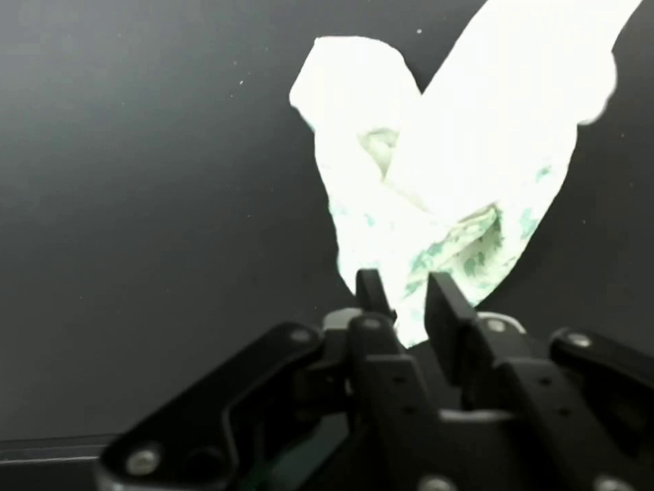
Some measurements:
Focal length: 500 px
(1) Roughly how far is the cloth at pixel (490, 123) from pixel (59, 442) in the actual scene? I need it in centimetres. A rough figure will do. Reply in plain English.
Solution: Close to 51 cm.
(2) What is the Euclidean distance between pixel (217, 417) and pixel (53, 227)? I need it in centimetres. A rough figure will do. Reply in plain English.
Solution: 39 cm or so.
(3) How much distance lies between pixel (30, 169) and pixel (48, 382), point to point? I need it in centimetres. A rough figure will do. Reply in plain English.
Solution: ~21 cm
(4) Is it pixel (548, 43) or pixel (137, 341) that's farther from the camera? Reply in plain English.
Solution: Probably pixel (137, 341).
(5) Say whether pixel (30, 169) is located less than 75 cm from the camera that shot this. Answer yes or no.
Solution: Yes
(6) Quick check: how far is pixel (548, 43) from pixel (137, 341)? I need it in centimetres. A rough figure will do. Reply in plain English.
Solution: Close to 39 cm.
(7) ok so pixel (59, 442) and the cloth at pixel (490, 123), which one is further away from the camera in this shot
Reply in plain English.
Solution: Pixel (59, 442) is further away.
